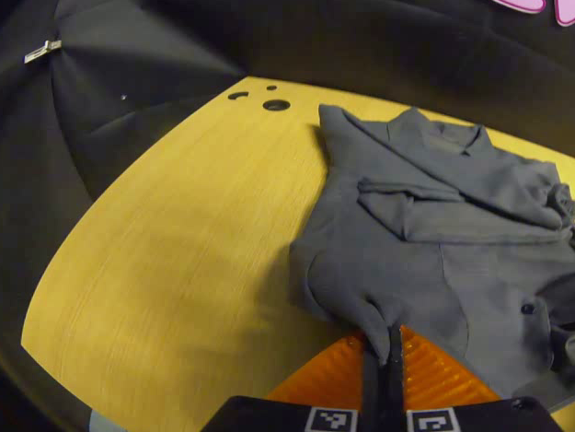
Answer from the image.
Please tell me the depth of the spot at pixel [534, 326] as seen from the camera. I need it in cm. 18.1 centimeters
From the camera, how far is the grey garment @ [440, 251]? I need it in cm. 27.8 centimeters
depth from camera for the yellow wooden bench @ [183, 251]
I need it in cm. 30.5 centimeters
